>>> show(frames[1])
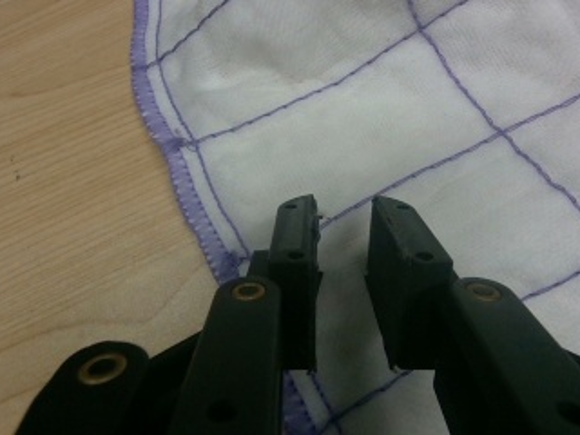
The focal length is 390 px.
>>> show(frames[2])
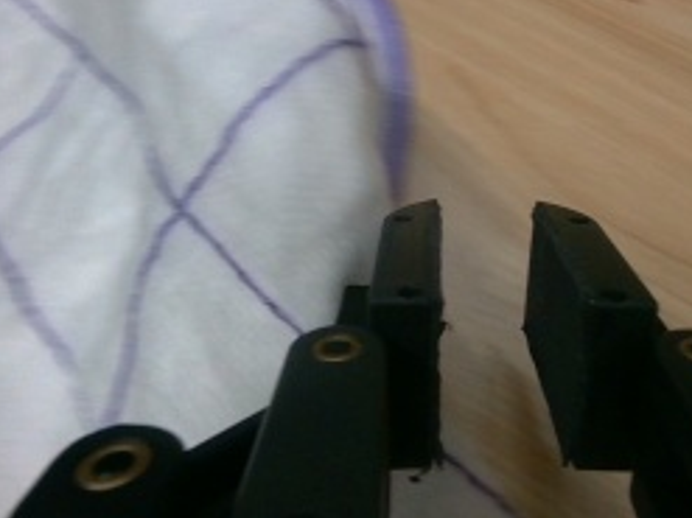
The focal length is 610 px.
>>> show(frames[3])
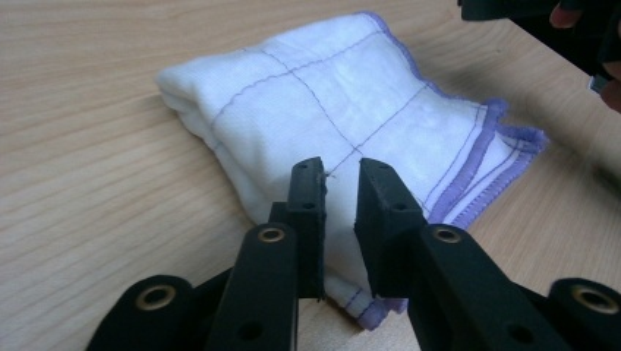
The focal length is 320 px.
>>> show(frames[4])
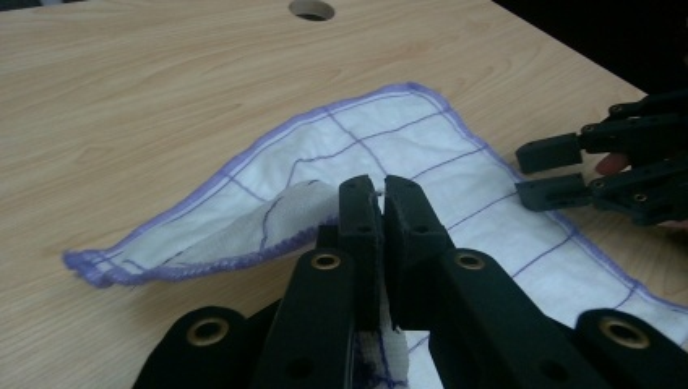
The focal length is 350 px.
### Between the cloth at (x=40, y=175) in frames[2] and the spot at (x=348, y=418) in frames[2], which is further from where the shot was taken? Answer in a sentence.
As for the spot at (x=348, y=418) in frames[2] and the cloth at (x=40, y=175) in frames[2], the farther away is the cloth at (x=40, y=175) in frames[2].

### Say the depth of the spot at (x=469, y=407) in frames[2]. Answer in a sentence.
The range from the camera to the spot at (x=469, y=407) in frames[2] is 4.8 inches.

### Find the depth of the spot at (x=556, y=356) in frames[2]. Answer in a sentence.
The estimated depth of the spot at (x=556, y=356) in frames[2] from the camera is 3.3 inches.

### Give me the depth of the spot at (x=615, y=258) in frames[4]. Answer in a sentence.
Looking through the camera, the spot at (x=615, y=258) in frames[4] is about 9.2 inches away.

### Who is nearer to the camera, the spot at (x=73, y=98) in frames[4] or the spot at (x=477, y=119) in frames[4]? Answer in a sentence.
Of the spot at (x=73, y=98) in frames[4] and the spot at (x=477, y=119) in frames[4], nearest the camera position is the spot at (x=73, y=98) in frames[4].

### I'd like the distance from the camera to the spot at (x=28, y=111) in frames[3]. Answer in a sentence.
The spot at (x=28, y=111) in frames[3] lies at roughly 4.9 inches from the camera.

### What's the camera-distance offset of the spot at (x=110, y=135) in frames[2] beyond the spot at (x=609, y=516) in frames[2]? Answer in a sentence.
The front-to-back separation from the spot at (x=609, y=516) in frames[2] back to the spot at (x=110, y=135) in frames[2] is 2.3 inches.

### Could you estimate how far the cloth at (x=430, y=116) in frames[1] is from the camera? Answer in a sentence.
The estimated depth of the cloth at (x=430, y=116) in frames[1] from the camera is 5.1 inches.

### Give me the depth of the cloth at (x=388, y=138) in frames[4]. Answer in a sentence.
The range from the camera to the cloth at (x=388, y=138) in frames[4] is 10.6 inches.

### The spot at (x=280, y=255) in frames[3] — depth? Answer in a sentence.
The spot at (x=280, y=255) in frames[3] has a depth from the camera of 2.5 inches.

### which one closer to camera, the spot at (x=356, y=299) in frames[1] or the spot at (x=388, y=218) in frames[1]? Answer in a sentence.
Between the spot at (x=356, y=299) in frames[1] and the spot at (x=388, y=218) in frames[1], the one that comes first in depth is the spot at (x=388, y=218) in frames[1].

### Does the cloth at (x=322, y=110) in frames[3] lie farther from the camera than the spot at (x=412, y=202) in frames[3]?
yes

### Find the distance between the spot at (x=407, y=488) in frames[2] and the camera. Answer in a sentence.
The camera sees the spot at (x=407, y=488) in frames[2] at a depth of 4.5 inches.

